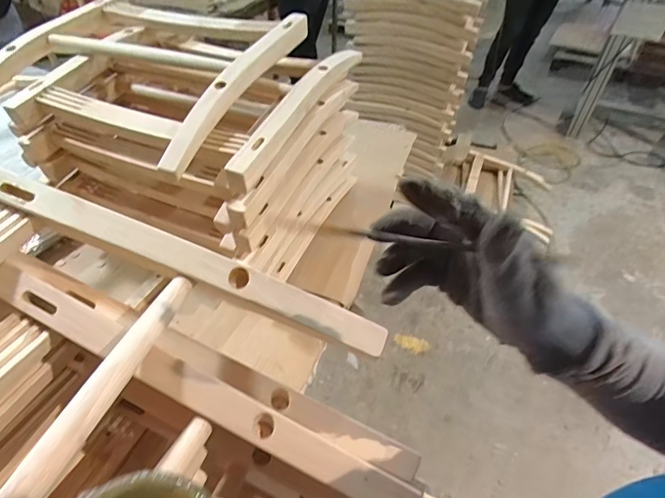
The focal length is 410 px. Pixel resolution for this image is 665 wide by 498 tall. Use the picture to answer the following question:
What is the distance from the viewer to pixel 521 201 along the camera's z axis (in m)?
2.48

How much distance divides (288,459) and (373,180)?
93.9cm

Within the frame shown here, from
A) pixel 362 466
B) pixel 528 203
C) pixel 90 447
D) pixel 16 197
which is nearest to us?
pixel 362 466

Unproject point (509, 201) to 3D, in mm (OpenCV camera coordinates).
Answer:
(1058, -278, 2504)

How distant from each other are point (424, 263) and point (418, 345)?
4.379 feet

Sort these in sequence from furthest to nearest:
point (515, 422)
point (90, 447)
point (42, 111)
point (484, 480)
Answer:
point (515, 422)
point (484, 480)
point (42, 111)
point (90, 447)

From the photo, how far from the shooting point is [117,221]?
1.289 feet

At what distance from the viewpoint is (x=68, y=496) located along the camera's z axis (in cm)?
41.9

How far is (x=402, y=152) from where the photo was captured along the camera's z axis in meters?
1.26

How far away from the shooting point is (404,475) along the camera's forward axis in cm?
39.5

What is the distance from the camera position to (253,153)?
23.27 inches

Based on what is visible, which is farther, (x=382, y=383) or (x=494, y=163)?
(x=494, y=163)

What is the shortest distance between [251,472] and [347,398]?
99.1 centimetres

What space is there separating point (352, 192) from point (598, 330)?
2.731 ft

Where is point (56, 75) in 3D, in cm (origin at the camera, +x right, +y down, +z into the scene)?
(-53.5, -33.4, 79.5)

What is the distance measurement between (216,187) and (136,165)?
18.9 cm

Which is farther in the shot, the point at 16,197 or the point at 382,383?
the point at 382,383

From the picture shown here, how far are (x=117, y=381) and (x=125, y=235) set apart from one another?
0.14 metres

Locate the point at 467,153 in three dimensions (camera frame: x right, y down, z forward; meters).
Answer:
(0.784, -0.553, 2.453)

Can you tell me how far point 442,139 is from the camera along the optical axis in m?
2.08

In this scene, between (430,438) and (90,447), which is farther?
(430,438)

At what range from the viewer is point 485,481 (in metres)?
1.26

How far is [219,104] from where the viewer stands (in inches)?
25.34
